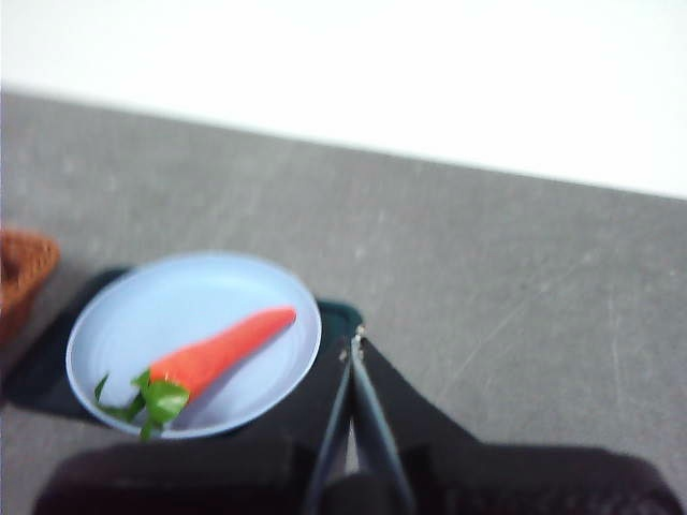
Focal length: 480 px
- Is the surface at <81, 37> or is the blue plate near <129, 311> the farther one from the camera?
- The surface at <81, 37>
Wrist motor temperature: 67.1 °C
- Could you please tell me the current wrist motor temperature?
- The wrist motor temperature is 67.1 °C.
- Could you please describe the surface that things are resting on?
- Things are resting on a grey, slightly mottled flat surface.
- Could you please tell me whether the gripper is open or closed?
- The gripper looks closed, with its fingertips together.
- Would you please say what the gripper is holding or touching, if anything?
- The gripper doesn't appear to be holding anything.
